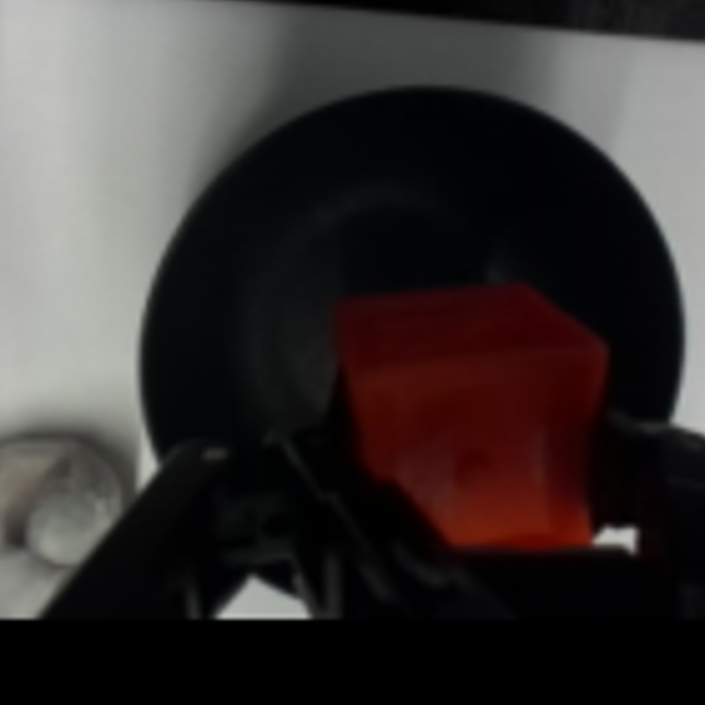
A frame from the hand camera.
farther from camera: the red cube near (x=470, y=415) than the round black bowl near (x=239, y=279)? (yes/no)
No.
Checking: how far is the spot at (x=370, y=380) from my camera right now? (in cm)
Maybe 11.8 cm.
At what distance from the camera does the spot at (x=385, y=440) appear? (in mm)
About 121 mm from the camera.
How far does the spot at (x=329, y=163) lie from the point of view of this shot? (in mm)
205 mm or so.
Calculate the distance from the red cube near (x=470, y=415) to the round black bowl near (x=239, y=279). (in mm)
123 mm
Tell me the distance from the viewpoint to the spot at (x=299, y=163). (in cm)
The depth is 19.2 cm.
